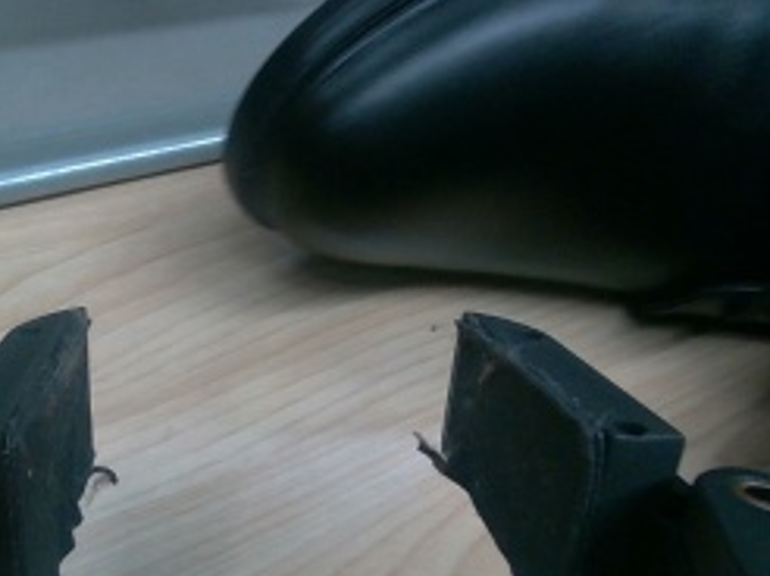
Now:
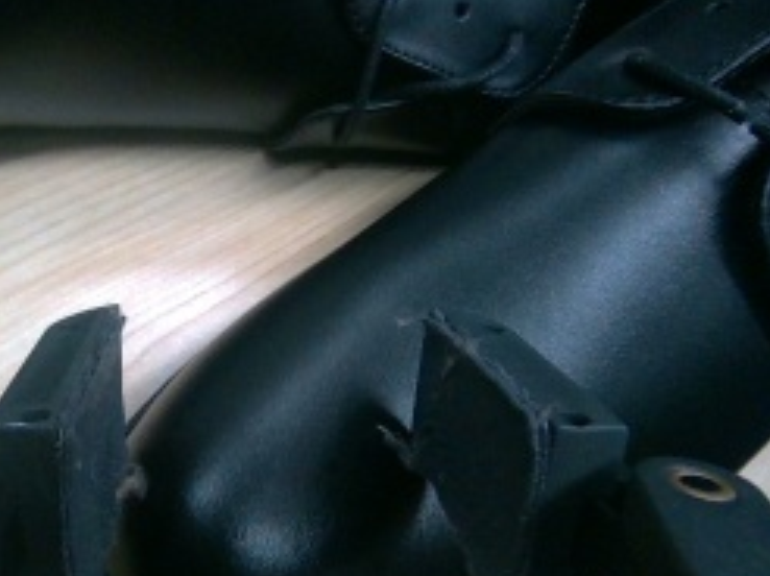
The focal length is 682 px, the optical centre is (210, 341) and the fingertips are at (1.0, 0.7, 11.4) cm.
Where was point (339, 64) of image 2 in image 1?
[752, 247]
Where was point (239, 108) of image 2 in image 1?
[614, 269]
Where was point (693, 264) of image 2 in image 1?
out of view
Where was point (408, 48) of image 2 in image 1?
out of view
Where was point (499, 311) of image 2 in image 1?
out of view
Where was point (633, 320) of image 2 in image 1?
out of view
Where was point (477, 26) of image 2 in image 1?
out of view
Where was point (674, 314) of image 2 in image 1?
out of view
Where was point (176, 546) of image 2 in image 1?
out of view
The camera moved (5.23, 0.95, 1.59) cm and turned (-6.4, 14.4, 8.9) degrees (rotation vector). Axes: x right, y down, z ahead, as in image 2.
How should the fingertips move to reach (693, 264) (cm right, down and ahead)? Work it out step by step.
Same point in image 1: out of view, so can't triangulate
Depth by eye: about 11.3 cm
Right of the camera = (x - centre x) * depth / focal length = (693 - 210) * 11.3 / 682 = 8.0 cm
Down from the camera = (y - centre y) * depth / focal length = (264 - 341) * 11.3 / 682 = -1.3 cm
Offset = (right, down, depth) - fingertips = (8.0, -1.3, 11.3) - (1.0, 0.7, 11.4) = (7.0, -2.0, -0.1) cm
Is that point where the fingertips would close? no
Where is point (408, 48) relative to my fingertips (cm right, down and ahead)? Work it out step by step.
Same point in image 1: out of view, so can't triangulate
Depth by eye: about 17.7 cm
Right of the camera = (x - centre x) * depth / focal length = (408 - 210) * 17.7 / 682 = 5.1 cm
Down from the camera = (y - centre y) * depth / focal length = (48 - 341) * 17.7 / 682 = -7.6 cm
Offset = (right, down, depth) - fingertips = (5.1, -7.6, 17.7) - (1.0, 0.7, 11.4) = (4.1, -8.3, 6.3) cm
Is that point where the fingertips would close? no
